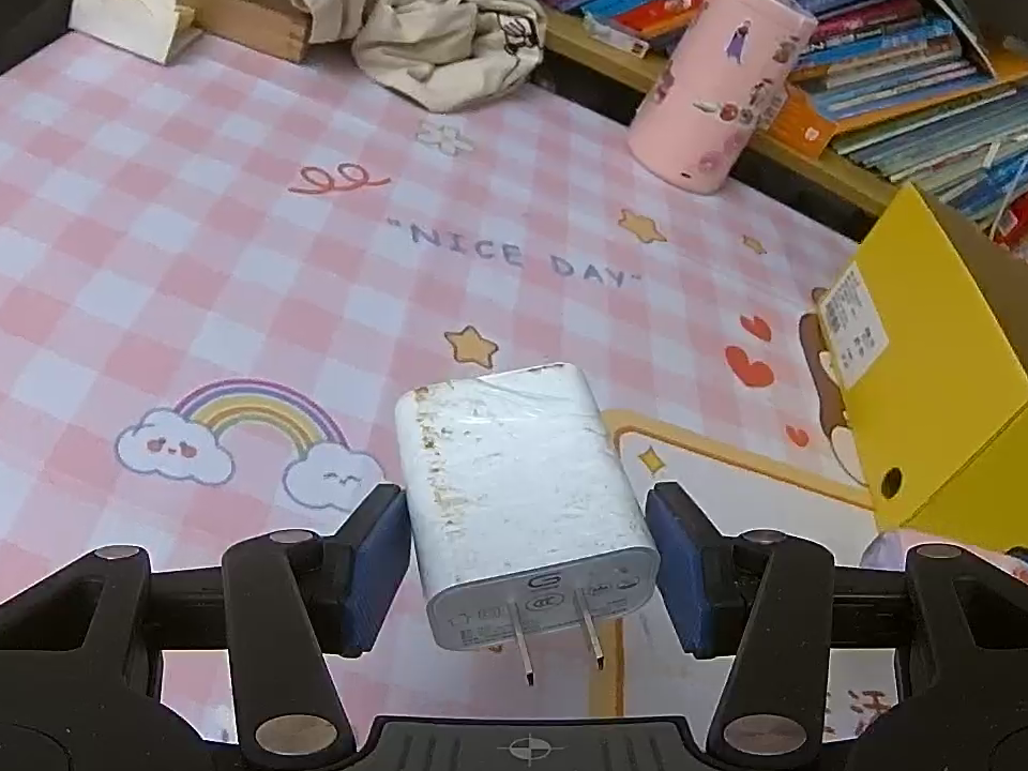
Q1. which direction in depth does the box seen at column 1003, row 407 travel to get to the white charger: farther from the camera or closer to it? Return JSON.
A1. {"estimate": "closer"}

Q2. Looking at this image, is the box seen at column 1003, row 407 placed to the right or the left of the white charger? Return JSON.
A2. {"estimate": "right"}

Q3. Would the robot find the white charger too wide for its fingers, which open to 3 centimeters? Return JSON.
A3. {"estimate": true}

